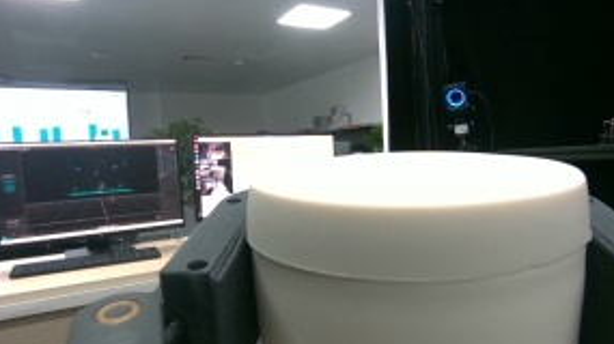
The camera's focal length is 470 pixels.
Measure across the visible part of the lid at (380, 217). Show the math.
Physical size ~ 5.4 cm
Endpoints: (248, 217), (589, 217)
Size in pixels = 589 - 248 = 341 px
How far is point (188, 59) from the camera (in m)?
4.882
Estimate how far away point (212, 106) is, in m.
5.979
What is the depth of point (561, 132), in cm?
115.3
